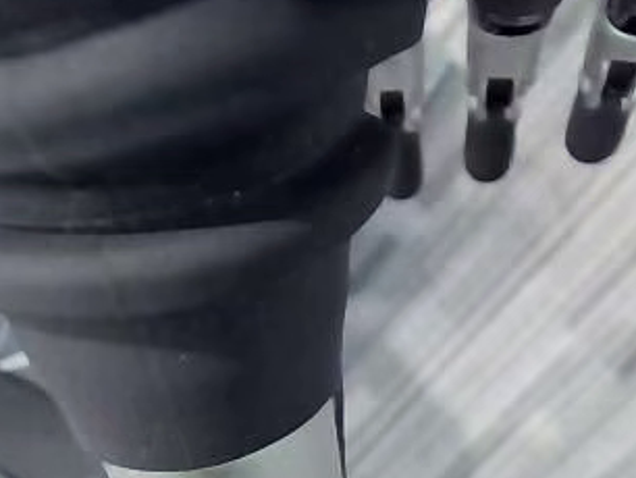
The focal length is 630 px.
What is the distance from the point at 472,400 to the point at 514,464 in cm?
7.7

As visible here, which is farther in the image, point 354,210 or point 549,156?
point 549,156

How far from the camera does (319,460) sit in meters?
0.087

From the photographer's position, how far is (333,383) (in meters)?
0.086

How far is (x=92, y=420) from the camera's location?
0.079 m

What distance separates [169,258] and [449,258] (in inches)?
25.06

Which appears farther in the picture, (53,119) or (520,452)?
(520,452)

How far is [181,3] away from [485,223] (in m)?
0.637

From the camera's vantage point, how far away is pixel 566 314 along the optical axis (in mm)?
595

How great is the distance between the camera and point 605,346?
0.569 metres

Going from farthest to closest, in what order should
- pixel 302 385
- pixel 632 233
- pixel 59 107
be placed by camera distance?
pixel 632 233 → pixel 302 385 → pixel 59 107

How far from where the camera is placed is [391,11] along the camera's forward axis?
63 millimetres

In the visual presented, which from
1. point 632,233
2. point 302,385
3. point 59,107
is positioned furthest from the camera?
point 632,233

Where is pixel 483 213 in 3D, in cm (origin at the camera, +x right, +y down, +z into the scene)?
(18.1, -2.9, 66.4)

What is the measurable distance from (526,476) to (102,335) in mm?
618

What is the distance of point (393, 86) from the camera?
141 millimetres

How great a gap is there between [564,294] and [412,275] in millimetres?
176

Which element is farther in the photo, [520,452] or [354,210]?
[520,452]

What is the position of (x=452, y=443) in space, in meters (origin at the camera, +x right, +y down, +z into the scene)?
(0.143, 0.219, 0.647)

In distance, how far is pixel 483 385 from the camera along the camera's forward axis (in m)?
0.636

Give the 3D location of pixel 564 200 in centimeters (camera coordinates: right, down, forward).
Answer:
(25.3, -4.0, 61.2)

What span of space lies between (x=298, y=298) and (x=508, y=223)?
60.9 cm

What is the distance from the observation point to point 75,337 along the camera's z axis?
0.071m
